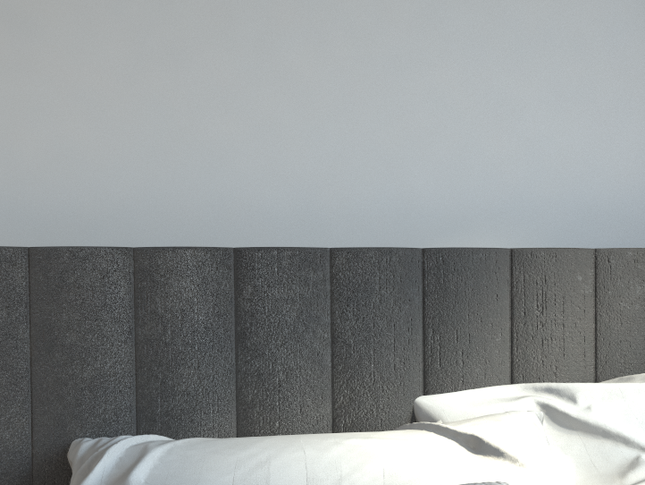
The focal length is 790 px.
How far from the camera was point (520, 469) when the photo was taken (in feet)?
3.62

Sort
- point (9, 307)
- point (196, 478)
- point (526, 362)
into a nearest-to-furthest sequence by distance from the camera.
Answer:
point (196, 478), point (9, 307), point (526, 362)

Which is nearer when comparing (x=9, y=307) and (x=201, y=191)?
(x=9, y=307)

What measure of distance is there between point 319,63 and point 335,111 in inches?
3.8

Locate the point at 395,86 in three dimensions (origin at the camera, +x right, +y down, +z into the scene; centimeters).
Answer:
(15, -31, 160)

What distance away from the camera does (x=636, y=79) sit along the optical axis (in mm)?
1677

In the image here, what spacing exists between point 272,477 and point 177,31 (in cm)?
87

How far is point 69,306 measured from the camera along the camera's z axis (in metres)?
1.33

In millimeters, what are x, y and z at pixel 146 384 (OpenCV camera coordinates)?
(-299, 240, 1343)

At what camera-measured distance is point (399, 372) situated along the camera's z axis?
1407mm

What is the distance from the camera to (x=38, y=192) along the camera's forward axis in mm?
1487

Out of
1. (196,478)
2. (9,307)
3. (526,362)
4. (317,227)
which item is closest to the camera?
(196,478)

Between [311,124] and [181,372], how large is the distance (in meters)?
0.55

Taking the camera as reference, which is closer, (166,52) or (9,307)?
(9,307)

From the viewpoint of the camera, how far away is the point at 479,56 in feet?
5.34

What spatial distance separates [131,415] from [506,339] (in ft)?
2.23

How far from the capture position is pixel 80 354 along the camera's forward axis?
1327mm

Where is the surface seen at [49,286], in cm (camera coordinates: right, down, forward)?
(-45, 7, 133)

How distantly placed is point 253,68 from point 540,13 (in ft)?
1.99

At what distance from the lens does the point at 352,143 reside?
1580 mm

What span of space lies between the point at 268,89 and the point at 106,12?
329 mm

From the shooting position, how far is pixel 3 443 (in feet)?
4.28
